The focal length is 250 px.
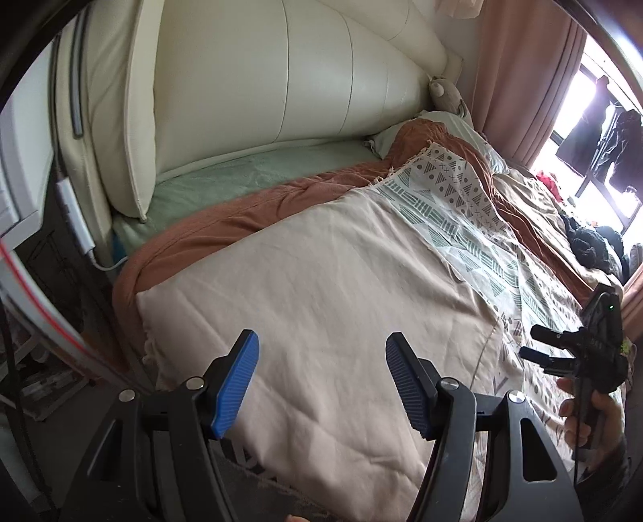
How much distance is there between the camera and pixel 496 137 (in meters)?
1.04

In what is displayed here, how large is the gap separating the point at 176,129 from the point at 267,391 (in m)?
0.36

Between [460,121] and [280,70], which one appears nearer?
[280,70]

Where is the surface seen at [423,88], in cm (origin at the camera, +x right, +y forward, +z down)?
(43.6, 76.1, -76.8)

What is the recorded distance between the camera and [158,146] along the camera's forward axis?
0.893 feet

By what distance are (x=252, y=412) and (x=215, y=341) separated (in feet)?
0.19

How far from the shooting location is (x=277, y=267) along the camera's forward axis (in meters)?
0.23

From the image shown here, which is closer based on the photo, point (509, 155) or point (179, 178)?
point (179, 178)

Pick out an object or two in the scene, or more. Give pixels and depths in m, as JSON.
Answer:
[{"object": "cream headboard", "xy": [321, 80], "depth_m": 0.409}, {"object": "patterned blanket", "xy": [474, 224], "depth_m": 0.603}, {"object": "rust quilt", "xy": [240, 212], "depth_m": 0.340}]

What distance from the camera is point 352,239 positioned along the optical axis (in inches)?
11.52

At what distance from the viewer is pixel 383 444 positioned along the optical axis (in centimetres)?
15.4

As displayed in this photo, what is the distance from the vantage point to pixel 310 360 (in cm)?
18.5

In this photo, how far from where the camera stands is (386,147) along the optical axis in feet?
2.36

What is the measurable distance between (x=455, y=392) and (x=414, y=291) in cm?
22.0

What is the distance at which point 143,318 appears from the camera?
0.16 meters

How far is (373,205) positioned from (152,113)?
0.35m

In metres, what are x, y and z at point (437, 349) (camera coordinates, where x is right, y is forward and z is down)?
(0.127, 0.236, 0.084)
